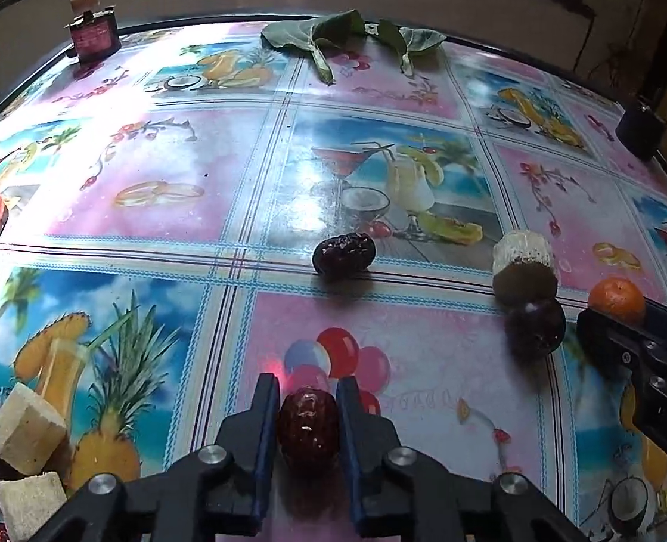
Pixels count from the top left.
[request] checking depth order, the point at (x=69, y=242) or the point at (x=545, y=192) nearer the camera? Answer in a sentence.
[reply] For the point at (x=69, y=242) versus the point at (x=545, y=192), closer to the camera is the point at (x=69, y=242).
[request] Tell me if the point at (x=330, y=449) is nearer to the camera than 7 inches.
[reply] Yes.
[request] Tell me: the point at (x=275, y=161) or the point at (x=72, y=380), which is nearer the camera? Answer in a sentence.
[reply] The nearer to the camera, of the point at (x=275, y=161) and the point at (x=72, y=380), is the point at (x=72, y=380).
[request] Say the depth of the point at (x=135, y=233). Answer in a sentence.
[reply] The point at (x=135, y=233) appears at a camera distance of 6.5 inches.
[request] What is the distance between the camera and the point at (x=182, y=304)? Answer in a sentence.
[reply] From the lens, the point at (x=182, y=304) is about 5.7 inches away.
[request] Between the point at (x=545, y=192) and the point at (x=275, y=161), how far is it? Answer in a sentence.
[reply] The point at (x=275, y=161) and the point at (x=545, y=192) are 7.1 inches apart.
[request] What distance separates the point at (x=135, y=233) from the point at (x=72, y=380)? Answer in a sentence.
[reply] The vector from the point at (x=135, y=233) to the point at (x=72, y=380) has a length of 3.1 inches.
